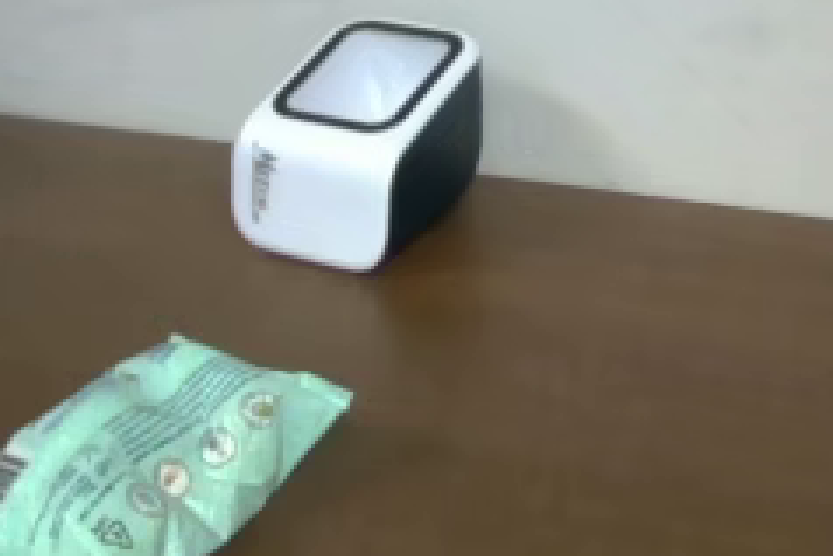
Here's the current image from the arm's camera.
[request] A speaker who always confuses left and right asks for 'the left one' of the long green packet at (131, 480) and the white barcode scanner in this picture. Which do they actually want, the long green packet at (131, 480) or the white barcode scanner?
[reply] the white barcode scanner
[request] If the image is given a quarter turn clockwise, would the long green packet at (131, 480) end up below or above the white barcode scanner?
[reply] above
